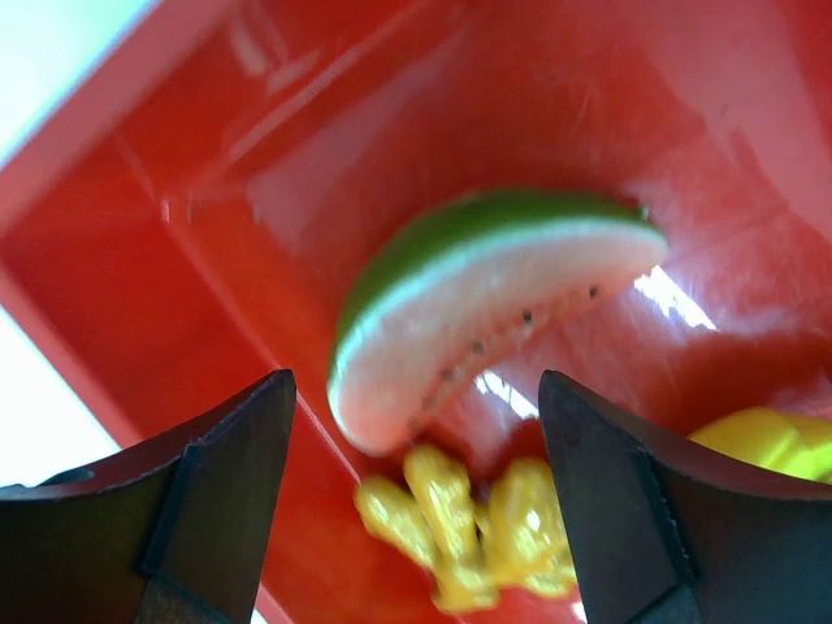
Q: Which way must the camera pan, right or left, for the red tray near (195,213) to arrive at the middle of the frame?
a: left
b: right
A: a
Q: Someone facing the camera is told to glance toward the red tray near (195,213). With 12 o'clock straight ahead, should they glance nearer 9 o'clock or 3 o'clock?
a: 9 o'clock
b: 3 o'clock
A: b
